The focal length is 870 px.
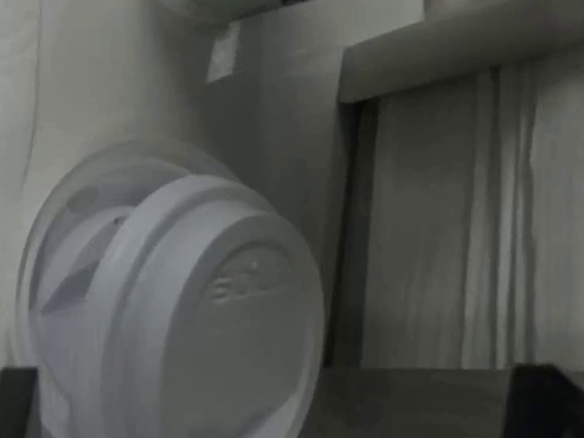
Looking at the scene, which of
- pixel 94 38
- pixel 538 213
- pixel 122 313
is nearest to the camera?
pixel 122 313

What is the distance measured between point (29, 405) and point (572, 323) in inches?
6.12

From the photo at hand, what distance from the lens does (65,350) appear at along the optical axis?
194mm

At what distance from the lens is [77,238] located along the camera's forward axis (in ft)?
0.701

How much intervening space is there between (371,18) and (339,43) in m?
0.021

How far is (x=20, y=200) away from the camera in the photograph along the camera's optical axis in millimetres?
208

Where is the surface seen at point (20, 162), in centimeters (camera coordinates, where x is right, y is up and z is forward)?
(-6.7, 1.4, 20.9)

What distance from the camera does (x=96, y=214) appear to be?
218mm

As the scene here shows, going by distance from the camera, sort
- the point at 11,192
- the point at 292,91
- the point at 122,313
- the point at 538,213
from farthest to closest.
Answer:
the point at 292,91 → the point at 538,213 → the point at 11,192 → the point at 122,313

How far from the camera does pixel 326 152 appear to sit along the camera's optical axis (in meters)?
0.296

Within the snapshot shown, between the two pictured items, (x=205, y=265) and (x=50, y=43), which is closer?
(x=205, y=265)

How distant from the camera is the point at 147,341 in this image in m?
0.175

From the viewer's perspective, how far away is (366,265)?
0.294m

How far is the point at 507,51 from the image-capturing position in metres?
0.265

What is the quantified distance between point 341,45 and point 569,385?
17.9cm

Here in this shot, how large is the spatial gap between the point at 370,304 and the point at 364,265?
0.044ft

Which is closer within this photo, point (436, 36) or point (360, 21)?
point (436, 36)

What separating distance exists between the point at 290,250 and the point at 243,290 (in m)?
0.016

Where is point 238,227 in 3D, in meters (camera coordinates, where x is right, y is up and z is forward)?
(-0.012, -0.002, 0.191)

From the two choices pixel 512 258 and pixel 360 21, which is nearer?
pixel 512 258

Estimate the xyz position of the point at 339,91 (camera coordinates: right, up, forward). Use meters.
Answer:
(0.015, 0.042, 0.304)

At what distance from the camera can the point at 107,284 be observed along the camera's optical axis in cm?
17.9

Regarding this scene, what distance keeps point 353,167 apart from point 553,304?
0.284 ft
